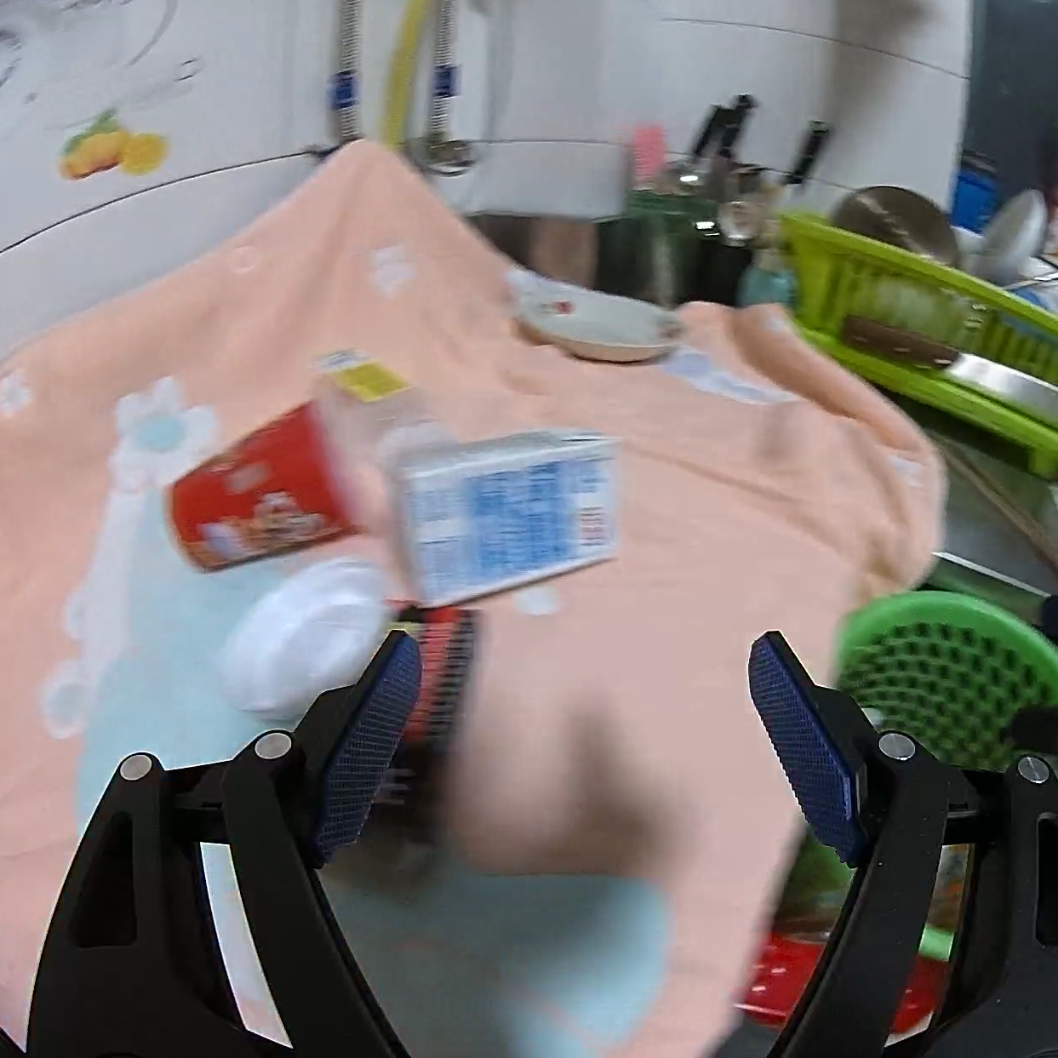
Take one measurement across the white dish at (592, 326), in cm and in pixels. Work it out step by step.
Physical size ≈ 17.9 cm
Edge pixels: (517, 309), (678, 344)
Size in the image = √((678 − 517)² + (344 − 309)²) = 165 px
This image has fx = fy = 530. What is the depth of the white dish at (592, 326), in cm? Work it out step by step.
Distance = focal length × physical size ÷ size in the image = 530 × 17.9 ÷ 165 = 57.5 cm
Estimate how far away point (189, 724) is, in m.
0.174
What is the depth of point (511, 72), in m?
0.505
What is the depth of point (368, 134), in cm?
41.4
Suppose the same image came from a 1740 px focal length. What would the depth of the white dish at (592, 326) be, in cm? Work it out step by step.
Distance = focal length × physical size ÷ size in the image = 1740 × 17.9 ÷ 165 = 188.8 cm
